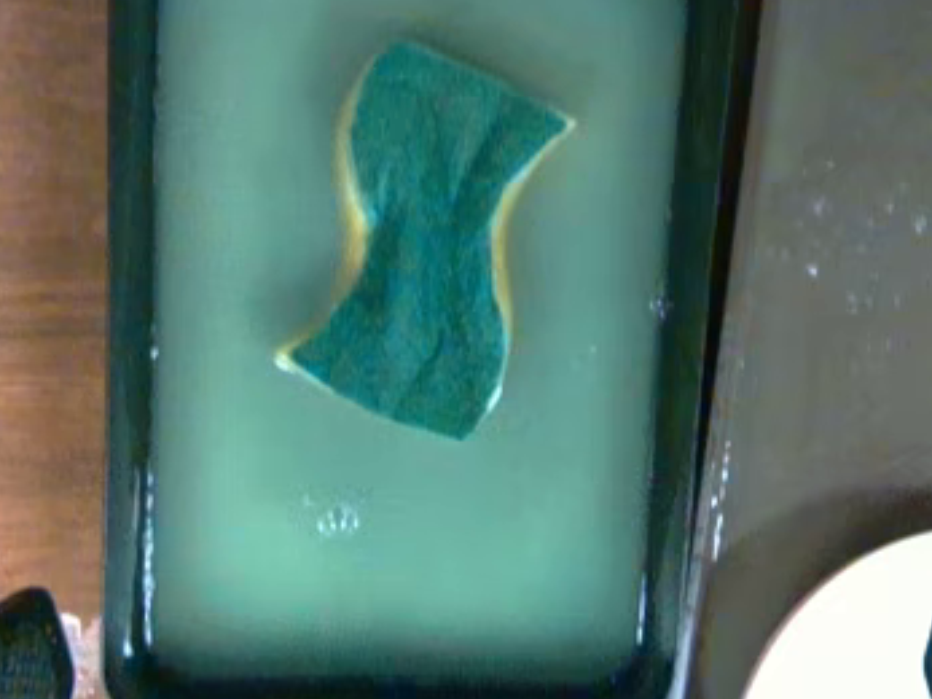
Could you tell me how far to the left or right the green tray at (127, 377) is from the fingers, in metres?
About 0.123 m to the left.
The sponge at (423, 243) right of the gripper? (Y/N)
N
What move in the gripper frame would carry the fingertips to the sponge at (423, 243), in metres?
It's 0.028 m to the left, 0.036 m down and 0.215 m forward.
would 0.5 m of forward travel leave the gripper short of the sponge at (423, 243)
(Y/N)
N
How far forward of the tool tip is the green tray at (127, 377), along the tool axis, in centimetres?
Roughly 17.8 cm ahead of the tips.
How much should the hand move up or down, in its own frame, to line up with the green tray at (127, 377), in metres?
It's 0.069 m down in the gripper's frame.
